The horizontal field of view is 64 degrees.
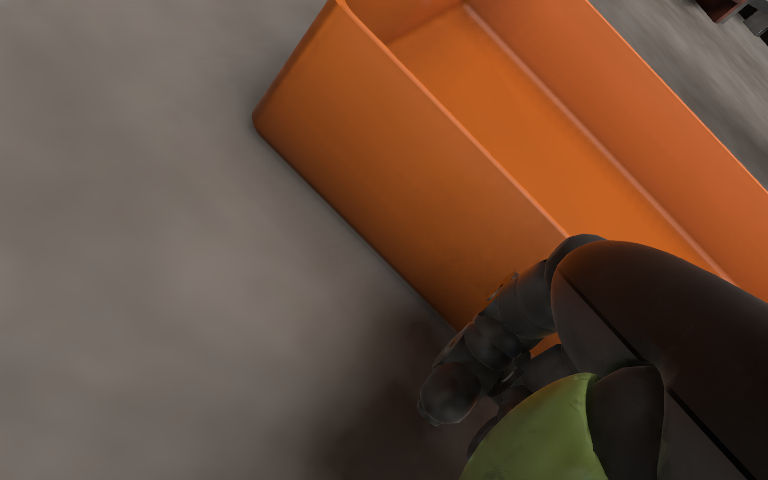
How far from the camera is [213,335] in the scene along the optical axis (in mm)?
165

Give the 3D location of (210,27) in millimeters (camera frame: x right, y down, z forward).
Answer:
(-67, -83, 237)

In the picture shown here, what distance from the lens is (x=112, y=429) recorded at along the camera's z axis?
5.38 inches

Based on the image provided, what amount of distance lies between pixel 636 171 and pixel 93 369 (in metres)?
0.371

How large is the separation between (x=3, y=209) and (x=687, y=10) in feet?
3.940

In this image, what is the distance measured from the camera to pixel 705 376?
0.075 m

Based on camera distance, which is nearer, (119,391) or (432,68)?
(119,391)

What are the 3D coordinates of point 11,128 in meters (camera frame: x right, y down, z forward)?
(-0.099, -0.030, 0.162)

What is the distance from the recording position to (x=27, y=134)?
6.46 inches

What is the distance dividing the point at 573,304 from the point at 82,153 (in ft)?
0.452

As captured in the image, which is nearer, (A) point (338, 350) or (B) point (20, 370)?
(B) point (20, 370)

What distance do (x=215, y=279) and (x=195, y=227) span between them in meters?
0.018

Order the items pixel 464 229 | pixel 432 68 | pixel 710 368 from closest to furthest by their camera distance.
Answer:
pixel 710 368
pixel 464 229
pixel 432 68

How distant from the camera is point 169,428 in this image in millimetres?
144

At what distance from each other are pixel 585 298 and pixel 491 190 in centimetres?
8.4

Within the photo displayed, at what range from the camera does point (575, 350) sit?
11.1 cm

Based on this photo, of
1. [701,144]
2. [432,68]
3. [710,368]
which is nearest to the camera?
[710,368]

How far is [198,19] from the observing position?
0.772ft

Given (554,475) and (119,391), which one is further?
(119,391)

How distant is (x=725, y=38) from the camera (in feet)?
3.924

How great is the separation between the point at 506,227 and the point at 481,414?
0.066 meters

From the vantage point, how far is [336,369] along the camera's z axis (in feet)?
0.601

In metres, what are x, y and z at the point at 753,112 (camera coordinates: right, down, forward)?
(0.550, -0.190, 0.909)
